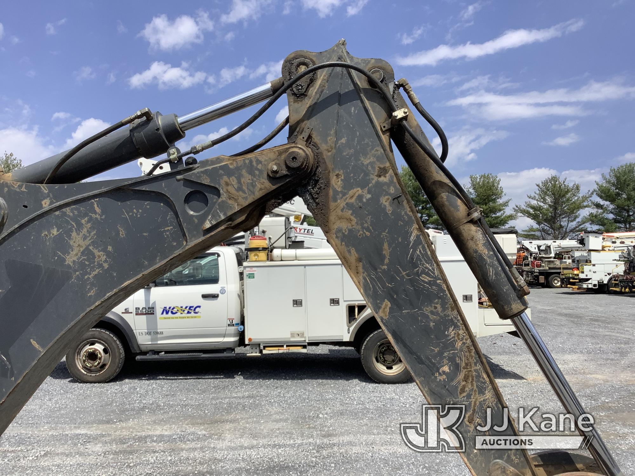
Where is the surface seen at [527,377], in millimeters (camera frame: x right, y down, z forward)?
(3320, 2204, 7301)

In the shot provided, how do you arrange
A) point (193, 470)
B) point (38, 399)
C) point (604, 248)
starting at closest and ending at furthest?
point (193, 470), point (38, 399), point (604, 248)

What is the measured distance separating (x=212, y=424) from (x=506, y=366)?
16.9ft

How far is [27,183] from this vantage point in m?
2.10

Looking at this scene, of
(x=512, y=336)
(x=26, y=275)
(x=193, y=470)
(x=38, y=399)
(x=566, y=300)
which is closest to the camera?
(x=26, y=275)

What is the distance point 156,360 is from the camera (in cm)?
733

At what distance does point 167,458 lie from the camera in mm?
4562

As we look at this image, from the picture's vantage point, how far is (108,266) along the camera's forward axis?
195cm

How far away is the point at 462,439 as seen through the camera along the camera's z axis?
181 centimetres

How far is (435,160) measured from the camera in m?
2.03

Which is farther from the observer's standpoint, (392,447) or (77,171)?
(392,447)

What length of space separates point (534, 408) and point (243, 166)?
5370mm

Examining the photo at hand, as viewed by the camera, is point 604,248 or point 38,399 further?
point 604,248

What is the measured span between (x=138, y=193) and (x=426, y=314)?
1316 millimetres

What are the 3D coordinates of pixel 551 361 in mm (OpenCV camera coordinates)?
(999, 528, 1973)

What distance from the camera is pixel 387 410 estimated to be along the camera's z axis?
5789 mm

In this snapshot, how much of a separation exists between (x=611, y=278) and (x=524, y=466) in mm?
24509

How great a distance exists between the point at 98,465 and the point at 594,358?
329 inches

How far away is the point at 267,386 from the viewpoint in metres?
6.95

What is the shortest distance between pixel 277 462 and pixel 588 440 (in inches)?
123

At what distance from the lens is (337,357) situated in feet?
29.1

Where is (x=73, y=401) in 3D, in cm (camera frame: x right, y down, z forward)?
(-337, 226, 638)

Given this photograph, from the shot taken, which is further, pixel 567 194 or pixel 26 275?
pixel 567 194
